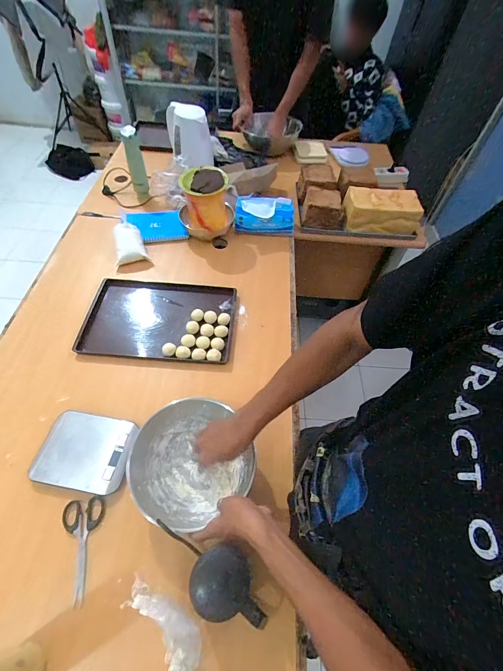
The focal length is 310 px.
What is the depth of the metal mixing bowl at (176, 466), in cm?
58.3
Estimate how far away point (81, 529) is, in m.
0.534
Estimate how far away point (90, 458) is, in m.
0.609
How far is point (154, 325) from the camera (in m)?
0.800
